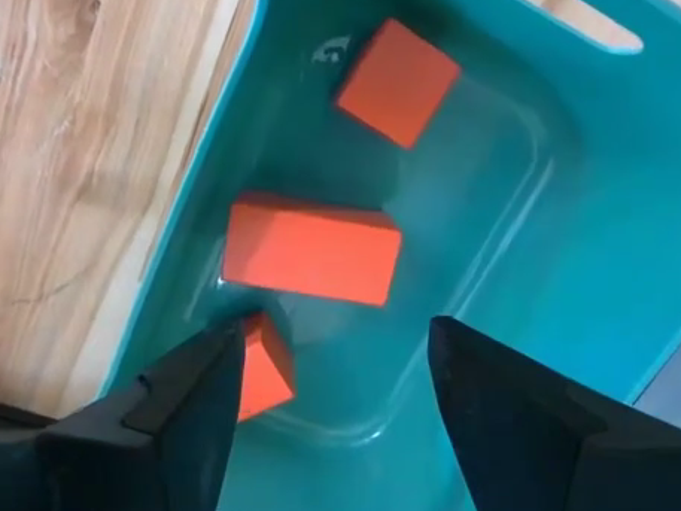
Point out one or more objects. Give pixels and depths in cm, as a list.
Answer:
- teal bin (596,207): 18.5 cm

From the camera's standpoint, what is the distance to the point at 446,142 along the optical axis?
0.641 ft

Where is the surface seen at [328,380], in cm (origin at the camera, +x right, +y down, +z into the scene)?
(-0.6, 6.0, 23.0)

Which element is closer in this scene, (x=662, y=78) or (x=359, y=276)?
(x=662, y=78)

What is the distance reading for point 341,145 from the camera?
19.0 centimetres

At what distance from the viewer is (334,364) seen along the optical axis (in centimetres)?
22.8

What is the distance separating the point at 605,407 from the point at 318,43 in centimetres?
15.1

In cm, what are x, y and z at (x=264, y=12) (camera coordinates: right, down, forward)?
(-1.9, -6.0, 11.7)

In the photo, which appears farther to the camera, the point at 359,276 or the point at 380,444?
the point at 380,444

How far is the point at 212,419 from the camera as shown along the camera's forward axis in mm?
75

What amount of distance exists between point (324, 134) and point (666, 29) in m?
0.11

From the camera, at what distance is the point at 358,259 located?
6.82 inches

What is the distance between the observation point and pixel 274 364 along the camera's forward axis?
19.4cm

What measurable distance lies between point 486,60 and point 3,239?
205 mm

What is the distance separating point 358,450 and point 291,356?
0.203 feet

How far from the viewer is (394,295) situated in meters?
0.22

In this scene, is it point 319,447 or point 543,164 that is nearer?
point 543,164

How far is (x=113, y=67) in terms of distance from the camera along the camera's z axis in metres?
0.17
